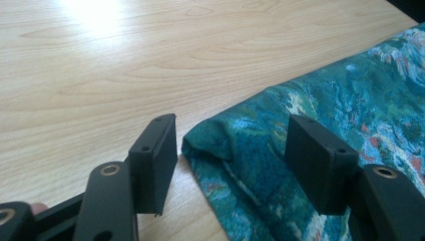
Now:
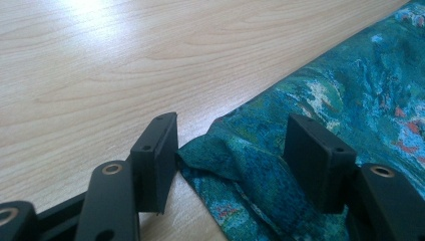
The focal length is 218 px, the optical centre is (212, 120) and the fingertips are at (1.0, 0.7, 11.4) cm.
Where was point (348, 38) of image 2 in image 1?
[327, 65]
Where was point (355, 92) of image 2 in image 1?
[327, 107]
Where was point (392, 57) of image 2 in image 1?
[361, 84]
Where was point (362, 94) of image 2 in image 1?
[334, 109]
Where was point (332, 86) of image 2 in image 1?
[307, 100]
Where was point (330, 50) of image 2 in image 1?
[312, 72]
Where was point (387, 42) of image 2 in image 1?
[358, 71]
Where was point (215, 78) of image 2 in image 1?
[212, 89]
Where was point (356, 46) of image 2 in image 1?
[333, 71]
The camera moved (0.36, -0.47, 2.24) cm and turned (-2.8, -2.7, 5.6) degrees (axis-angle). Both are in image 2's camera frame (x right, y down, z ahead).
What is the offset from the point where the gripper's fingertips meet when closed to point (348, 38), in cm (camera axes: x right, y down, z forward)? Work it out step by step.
In image 1: (327, 65)
Lens distortion: small
Without the rotation = (327, 65) rotated by (2.8, 2.7, -5.6) degrees = (336, 40)
Parallax in x = 336 − 348 = -12 px
Pixels from centre = 336 − 212 = 124 px
Depth = (focal length × move right − pixels from centre × move ahead) / parallax = (218 × 0.36 − 124 × 2.24) / (-12) = (78.48 − 277.76) / (-12) = -199.28 / (-12) = 16.6 cm
Right of the camera = (x − centre x) × depth / focal length = (348 − 212) × 16.6 / 218 = 10.4 cm
Down from the camera = (y − centre y) × depth / focal length = (38 − 120) × 16.6 / 218 = -6.2 cm
From the fingertips = (right, down, depth) − fingertips = (10.4, -6.2, 16.6) − (1.0, 0.7, 11.4) = (9.4, -6.9, 5.2) cm
Would closing now pinch that exact spot? no
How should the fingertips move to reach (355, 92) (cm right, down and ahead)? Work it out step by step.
In image 1: (327, 107)
Lens distortion: small
Without the rotation = (327, 107) rotated by (2.8, 2.7, -5.6) degrees = (339, 84)
Parallax in x = 339 − 355 = -16 px
Pixels from centre = 339 − 212 = 127 px
Depth = (focal length × move right − pixels from centre × move ahead) / parallax = (218 × 0.36 − 127 × 2.24) / (-16) = (78.48 − 284.48) / (-16) = -206 / (-16) = 12.9 cm
Right of the camera = (x − centre x) × depth / focal length = (355 − 212) × 12.9 / 218 = 8.5 cm
Down from the camera = (y − centre y) × depth / focal length = (92 − 120) × 12.9 / 218 = -1.7 cm
From the fingertips = (right, down, depth) − fingertips = (8.5, -1.7, 12.9) − (1.0, 0.7, 11.4) = (7.5, -2.4, 1.5) cm
Would closing now pinch that exact spot? no
